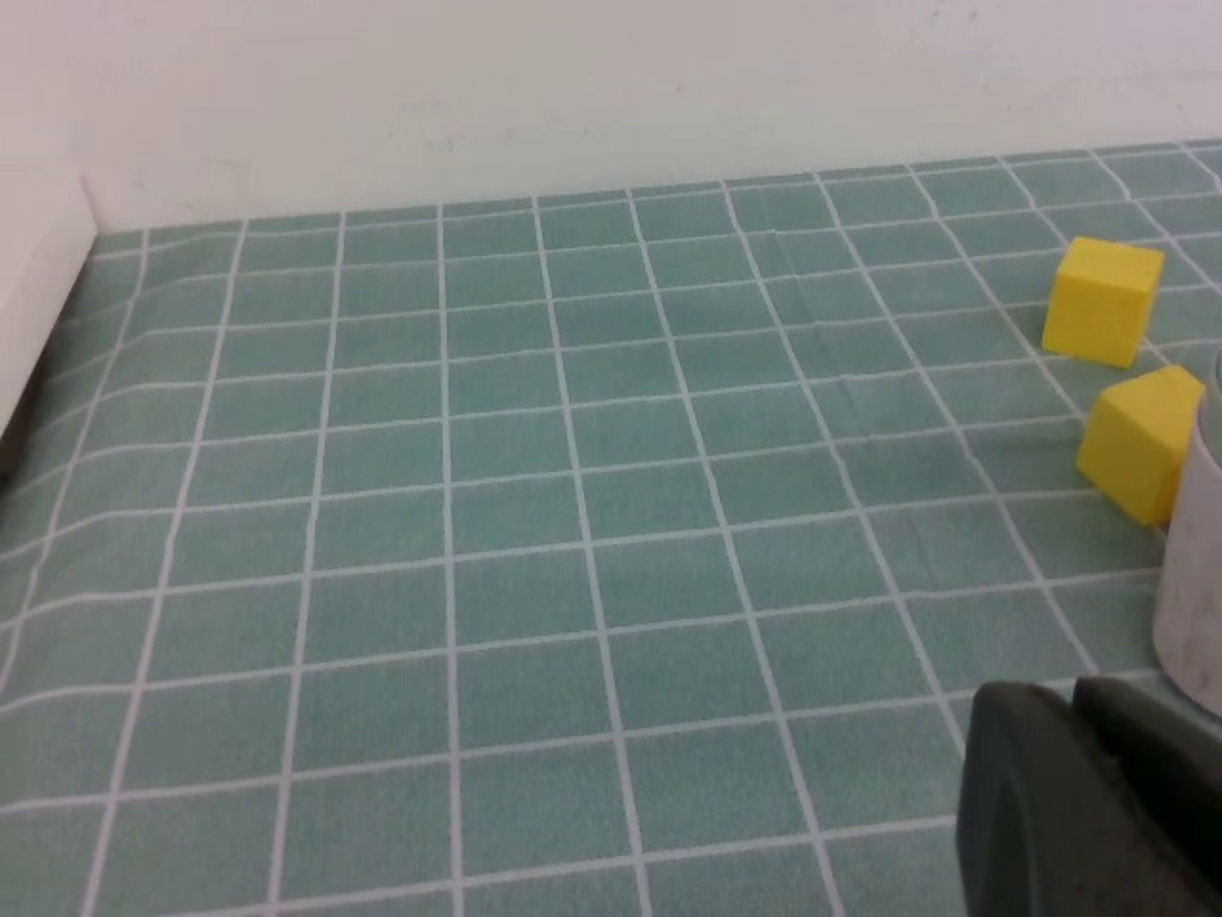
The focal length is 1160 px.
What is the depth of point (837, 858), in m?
0.324
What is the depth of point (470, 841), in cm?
33.4
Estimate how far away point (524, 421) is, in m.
0.494
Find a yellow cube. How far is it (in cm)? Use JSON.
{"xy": [1104, 285], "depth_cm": 48.9}
